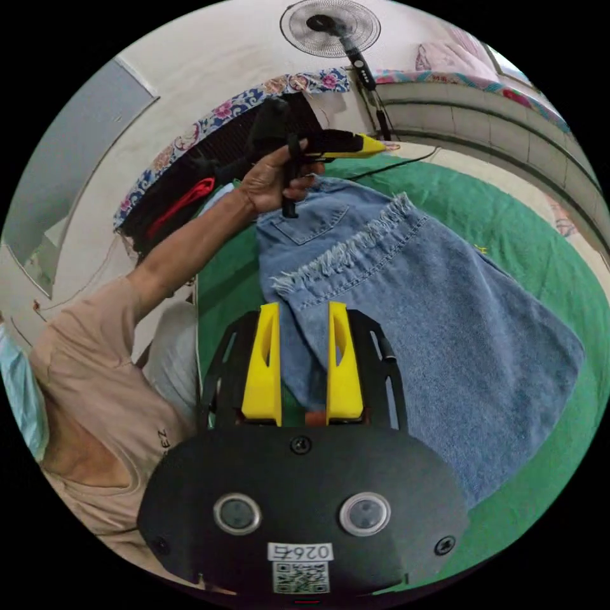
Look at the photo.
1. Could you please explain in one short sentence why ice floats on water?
Ice floats because it is less dense than liquid water.
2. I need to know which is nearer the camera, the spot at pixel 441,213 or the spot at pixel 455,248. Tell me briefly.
Should be the spot at pixel 455,248.
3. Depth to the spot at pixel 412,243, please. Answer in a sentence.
It's roughly 26.4 cm from the lens.
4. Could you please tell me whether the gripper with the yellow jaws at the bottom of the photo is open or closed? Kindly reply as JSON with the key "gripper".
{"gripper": "open"}
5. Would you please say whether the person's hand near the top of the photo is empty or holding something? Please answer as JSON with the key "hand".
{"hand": "holding something"}
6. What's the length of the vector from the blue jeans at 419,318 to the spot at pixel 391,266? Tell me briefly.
Roughly 10.0 cm in a straight line.
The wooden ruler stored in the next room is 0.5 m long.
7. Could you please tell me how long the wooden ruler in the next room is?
It is 0.5 m long.
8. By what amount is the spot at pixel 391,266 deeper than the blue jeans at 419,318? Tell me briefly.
Around 5.5 cm deeper.
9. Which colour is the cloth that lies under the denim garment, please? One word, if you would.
Green
